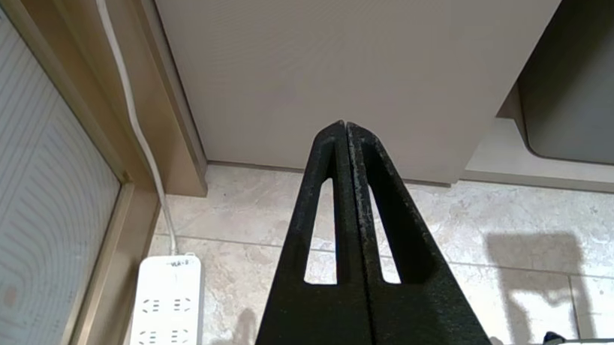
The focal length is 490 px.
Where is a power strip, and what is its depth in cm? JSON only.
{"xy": [168, 306], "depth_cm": 68.5}
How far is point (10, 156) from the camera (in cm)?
44.3
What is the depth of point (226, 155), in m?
0.794
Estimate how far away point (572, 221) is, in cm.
78.1
